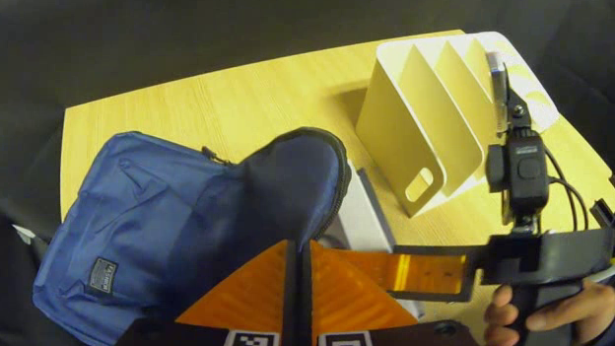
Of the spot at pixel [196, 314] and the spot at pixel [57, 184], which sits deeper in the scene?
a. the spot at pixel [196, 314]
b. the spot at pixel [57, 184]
b
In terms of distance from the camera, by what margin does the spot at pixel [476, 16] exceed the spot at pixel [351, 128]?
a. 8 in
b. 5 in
b
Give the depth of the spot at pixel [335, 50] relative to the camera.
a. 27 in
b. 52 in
a
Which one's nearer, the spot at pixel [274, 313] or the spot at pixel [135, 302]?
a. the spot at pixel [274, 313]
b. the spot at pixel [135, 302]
a
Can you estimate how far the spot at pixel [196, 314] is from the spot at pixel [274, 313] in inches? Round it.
1 in.
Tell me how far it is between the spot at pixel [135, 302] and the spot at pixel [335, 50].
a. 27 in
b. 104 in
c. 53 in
a
